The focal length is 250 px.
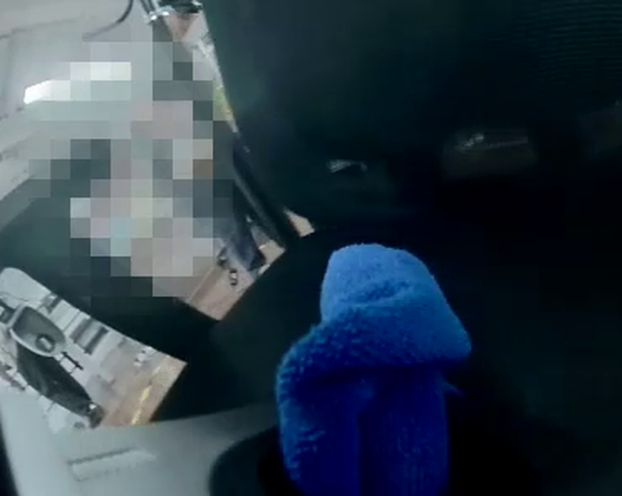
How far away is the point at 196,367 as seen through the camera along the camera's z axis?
215 mm

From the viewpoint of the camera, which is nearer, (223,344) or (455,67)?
(455,67)

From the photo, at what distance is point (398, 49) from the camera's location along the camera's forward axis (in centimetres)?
14.1

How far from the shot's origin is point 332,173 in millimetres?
249

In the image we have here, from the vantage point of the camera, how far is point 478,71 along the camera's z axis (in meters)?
0.13

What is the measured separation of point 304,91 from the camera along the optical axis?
19.7 centimetres

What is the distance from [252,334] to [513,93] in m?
0.28

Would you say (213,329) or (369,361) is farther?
(213,329)

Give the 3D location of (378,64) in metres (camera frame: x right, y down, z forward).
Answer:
(0.040, -0.131, 0.155)

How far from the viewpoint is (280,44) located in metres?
0.18

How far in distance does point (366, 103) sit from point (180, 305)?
10.37 inches

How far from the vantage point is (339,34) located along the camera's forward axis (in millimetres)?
152

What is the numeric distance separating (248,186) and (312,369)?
458 millimetres

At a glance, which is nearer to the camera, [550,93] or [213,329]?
[550,93]

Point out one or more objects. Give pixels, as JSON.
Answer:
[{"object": "fluffy blue cloth", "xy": [368, 376]}]

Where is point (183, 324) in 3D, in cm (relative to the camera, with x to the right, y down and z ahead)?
(-13.4, 7.6, 25.6)

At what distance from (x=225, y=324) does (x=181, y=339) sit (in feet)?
0.17

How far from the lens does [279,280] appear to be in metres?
0.26
